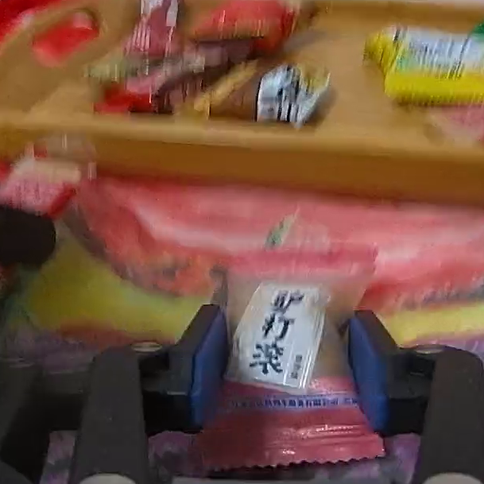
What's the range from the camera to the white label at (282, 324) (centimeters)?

It's about 13.7 cm away.

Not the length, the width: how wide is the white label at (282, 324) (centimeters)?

Probably around 2.0 cm.

